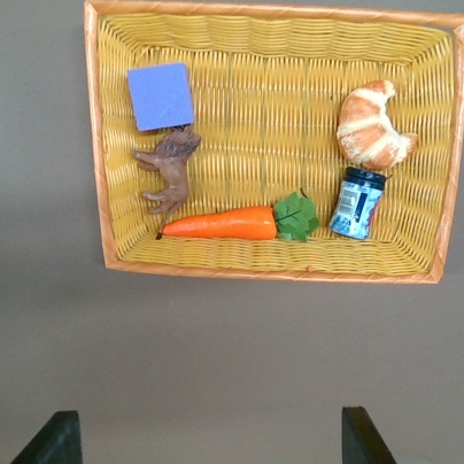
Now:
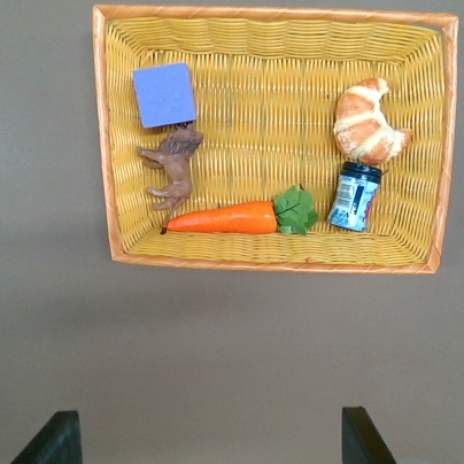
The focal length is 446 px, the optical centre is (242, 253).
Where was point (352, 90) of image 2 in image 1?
[357, 92]
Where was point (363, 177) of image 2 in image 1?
[366, 184]
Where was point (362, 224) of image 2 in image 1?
[364, 232]
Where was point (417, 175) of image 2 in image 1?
[422, 181]
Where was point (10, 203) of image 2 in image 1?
out of view
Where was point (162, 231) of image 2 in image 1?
[157, 236]
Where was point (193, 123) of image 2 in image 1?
[190, 125]
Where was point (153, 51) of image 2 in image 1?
[148, 47]
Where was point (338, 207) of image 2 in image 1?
[340, 214]
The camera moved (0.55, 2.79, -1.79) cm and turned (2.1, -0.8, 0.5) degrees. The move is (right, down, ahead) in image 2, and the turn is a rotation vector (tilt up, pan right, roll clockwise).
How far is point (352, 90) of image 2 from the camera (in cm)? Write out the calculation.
Match in image 1: (357, 92)
Lens distortion: small
Corrected for the turn = (357, 92) rotated by (-2.1, 0.8, -0.5) degrees = (361, 109)
Shift in y = 109 - 90 = 19 px
Pixels from centre = 109 - 253 = -144 px
Depth = (focal length · move down - pixels from centre · move ahead) / shift = (446 · 2.79 - (-144) · (-1.79)) / 19 = (1244.34 - 257.76) / 19 = 986.58 / 19 = 51.9 cm
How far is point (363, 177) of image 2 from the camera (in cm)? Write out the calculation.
Match in image 1: (366, 184)
Lens distortion: small
Corrected for the turn = (366, 184) rotated by (-2.1, 0.8, -0.5) degrees = (372, 199)
Shift in y = 199 - 177 = 22 px
Pixels from centre = 199 - 253 = -54 px
Depth = (focal length · move down - pixels from centre · move ahead) / shift = (446 · 2.79 - (-54) · (-1.79)) / 22 = (1244.34 - 96.66) / 22 = 1147.68 / 22 = 52.2 cm
